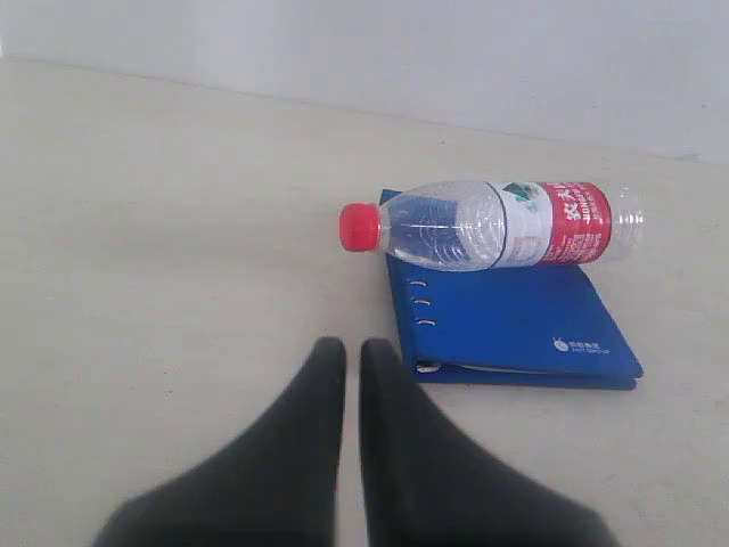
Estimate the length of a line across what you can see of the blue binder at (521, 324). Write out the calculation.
True size ~ 15.1 cm
Opposite edges: (397, 318), (618, 329)
Apparent size = sqrt((618 - 397)**2 + (329 - 318)**2) = 221 px
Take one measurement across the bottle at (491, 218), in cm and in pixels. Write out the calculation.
True size ~ 5.2 cm
Opposite edges: (491, 182), (491, 267)
Apparent size = 267 - 182 = 85 px
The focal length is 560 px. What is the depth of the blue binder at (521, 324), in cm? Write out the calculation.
Distance from the camera = focal length * true size / apparent size = 560 * 15.1 / 221 = 38.3 cm
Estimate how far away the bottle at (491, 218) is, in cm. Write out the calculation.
Distance from the camera = focal length * true size / apparent size = 560 * 5.2 / 85 = 34.3 cm
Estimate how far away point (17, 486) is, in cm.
26.5
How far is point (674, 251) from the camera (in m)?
0.49
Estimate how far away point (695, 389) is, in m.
0.36
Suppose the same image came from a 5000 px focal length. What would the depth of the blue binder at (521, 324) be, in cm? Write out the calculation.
Distance from the camera = focal length * true size / apparent size = 5000 * 15.1 / 221 = 341.6 cm
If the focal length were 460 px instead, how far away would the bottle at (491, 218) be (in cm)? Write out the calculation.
Distance from the camera = focal length * true size / apparent size = 460 * 5.2 / 85 = 28.1 cm
